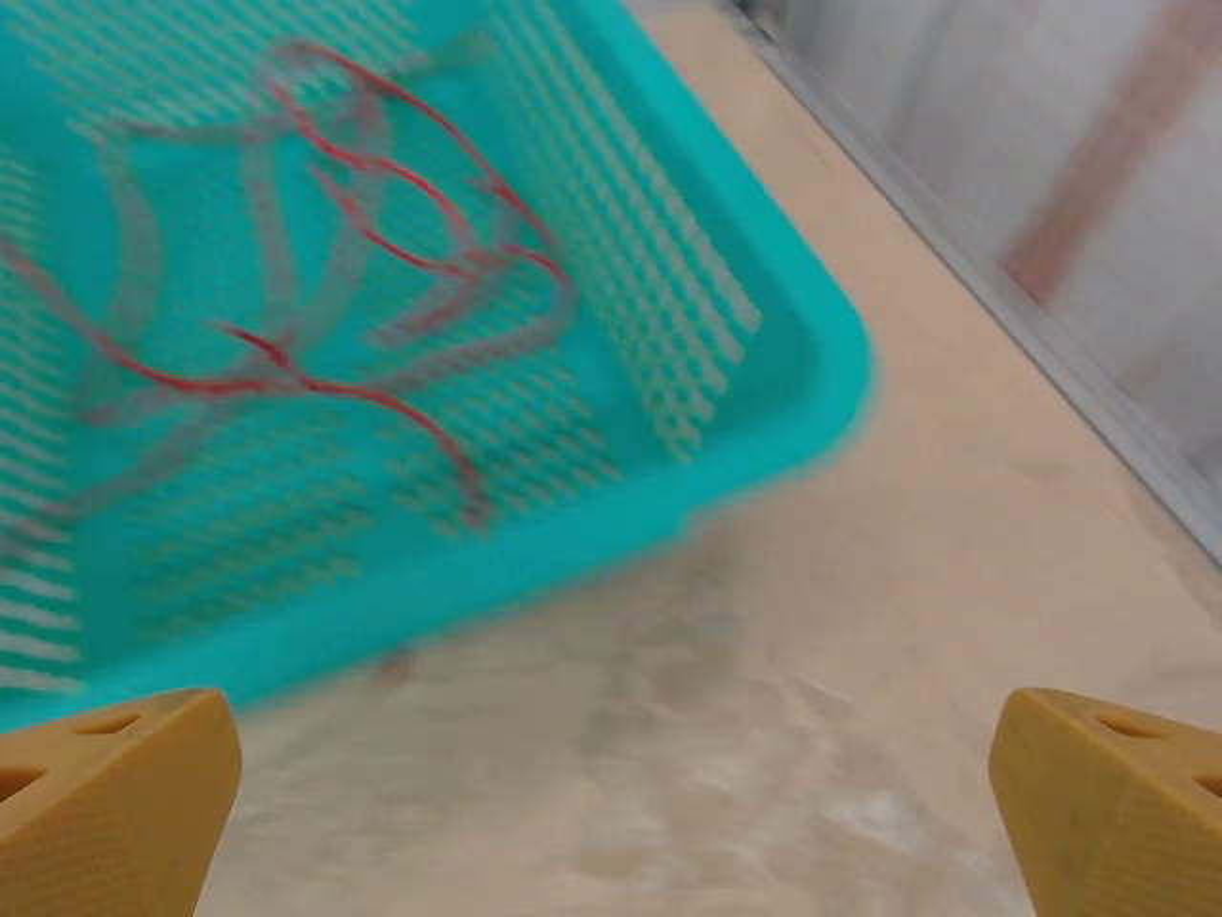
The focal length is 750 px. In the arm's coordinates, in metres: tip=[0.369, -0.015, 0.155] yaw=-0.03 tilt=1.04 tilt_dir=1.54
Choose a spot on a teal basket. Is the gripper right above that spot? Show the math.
Teal basket: at (312, 545)
Spot straight below the gripper: (607, 843)
Error right in the image ≈ -0.103 m
Error up in the image ≈ 0.091 m
Image right, in the arm's axes = (cos(yaw), sin(yaw)) = (cos(-0.03), sin(-0.03)) = (1.000, -0.030)
Image up, in the arm's axes = (-sin(yaw), cos(yaw)) = (0.030, 1.000)
Move = error right × image right + error up × image up = -0.103 × (1.000, -0.030) + 0.091 × (0.030, 1.000) = (-0.100, 0.094) m
New position = tip + move = (0.369, -0.015) + (-0.100, 0.094) = (0.269, 0.079) m
Distance to move = √((-0.100)² + 0.094²) = 0.137 m
Lined up (within 0.02 m)? 0.137 ≥ 0.02, so no
